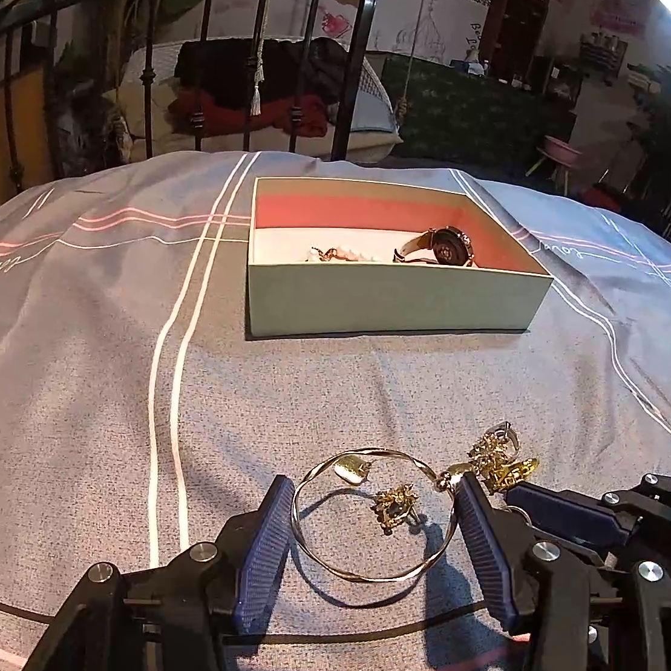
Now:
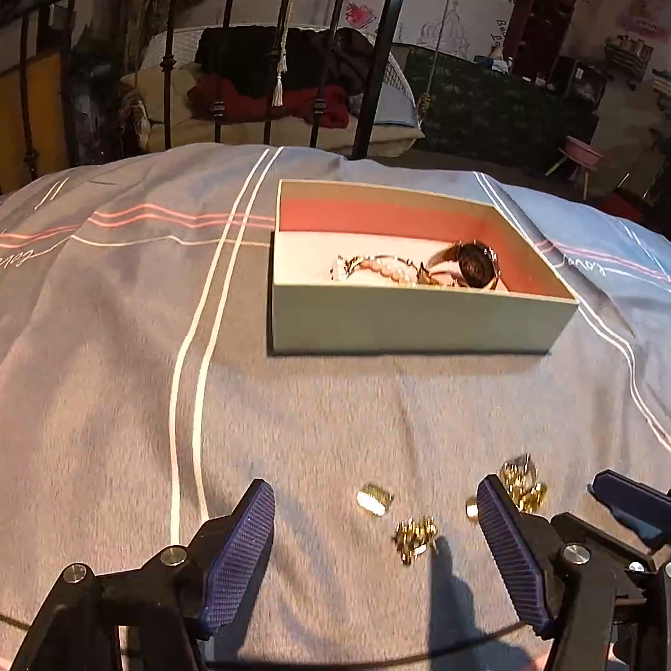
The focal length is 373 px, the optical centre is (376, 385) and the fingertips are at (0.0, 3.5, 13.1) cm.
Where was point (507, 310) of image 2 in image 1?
[481, 286]
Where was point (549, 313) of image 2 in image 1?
[524, 289]
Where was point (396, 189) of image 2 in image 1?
[369, 182]
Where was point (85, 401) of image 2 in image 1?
[68, 388]
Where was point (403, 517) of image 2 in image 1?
[381, 486]
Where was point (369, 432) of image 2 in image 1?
[346, 405]
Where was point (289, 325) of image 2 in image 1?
[266, 308]
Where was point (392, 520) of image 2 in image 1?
[370, 489]
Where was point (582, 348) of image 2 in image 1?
[561, 324]
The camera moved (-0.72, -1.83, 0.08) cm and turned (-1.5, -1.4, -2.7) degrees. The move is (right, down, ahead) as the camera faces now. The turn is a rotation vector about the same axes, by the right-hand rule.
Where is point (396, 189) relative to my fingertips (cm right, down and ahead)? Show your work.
Match in image 1: (369, 182)
Lens distortion: too large to triangulate
Depth by eye ≈ 28.3 cm
Right of the camera ≈ 1.7 cm
Down from the camera ≈ -16.5 cm
Offset = (right, down, depth) - fingertips = (1.7, -16.5, 28.3) - (0.0, 3.5, 13.1) = (1.7, -20.0, 15.2) cm
Would the fingertips close on that exact spot? no
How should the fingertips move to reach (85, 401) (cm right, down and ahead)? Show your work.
Match in image 1: (68, 388)
Lens distortion: too large to triangulate
Depth by eye ≈ 14.9 cm
Right of the camera ≈ -15.1 cm
Down from the camera ≈ 0.8 cm
Offset = (right, down, depth) - fingertips = (-15.1, 0.8, 14.9) - (0.0, 3.5, 13.1) = (-15.1, -2.7, 1.8) cm
Would the fingertips close on that exact spot? no
